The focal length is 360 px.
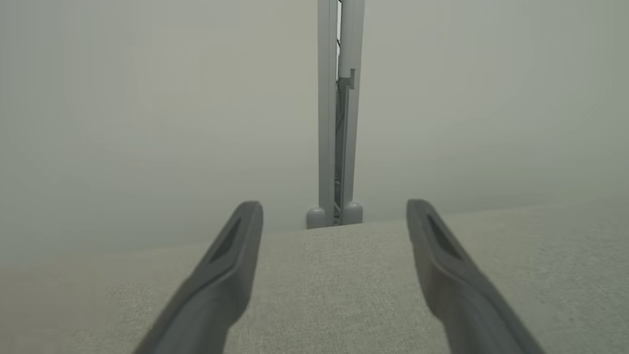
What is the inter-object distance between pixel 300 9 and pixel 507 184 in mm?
564

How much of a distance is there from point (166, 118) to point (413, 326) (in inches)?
20.33

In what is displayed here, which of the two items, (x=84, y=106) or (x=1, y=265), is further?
(x=1, y=265)

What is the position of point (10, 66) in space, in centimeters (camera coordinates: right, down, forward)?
(-45.1, -16.4, 55.4)

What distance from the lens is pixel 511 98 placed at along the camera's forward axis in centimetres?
68.4

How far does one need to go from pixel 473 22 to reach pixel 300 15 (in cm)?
30.3

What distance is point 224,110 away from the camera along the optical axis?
625 mm

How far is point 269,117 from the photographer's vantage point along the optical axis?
64.0 cm

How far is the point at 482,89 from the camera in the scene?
672 mm

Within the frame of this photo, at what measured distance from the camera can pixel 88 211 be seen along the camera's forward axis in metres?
0.670

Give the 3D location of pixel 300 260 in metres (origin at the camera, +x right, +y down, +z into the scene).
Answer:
(-0.014, 0.086, 0.371)

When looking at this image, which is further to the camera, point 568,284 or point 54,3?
point 54,3

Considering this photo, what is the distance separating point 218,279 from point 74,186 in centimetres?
69.4

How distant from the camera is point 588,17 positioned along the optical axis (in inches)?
24.79

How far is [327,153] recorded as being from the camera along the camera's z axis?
2.265 feet

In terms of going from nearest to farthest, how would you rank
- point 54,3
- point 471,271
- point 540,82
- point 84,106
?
point 471,271 → point 54,3 → point 84,106 → point 540,82

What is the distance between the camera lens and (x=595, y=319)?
0.888ft

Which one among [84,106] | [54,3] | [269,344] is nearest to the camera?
[269,344]

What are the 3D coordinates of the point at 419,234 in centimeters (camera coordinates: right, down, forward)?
(2.8, 1.5, 9.3)

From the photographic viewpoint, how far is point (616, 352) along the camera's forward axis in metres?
0.241

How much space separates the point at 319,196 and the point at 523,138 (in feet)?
1.455

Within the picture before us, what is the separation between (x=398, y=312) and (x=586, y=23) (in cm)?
68.7
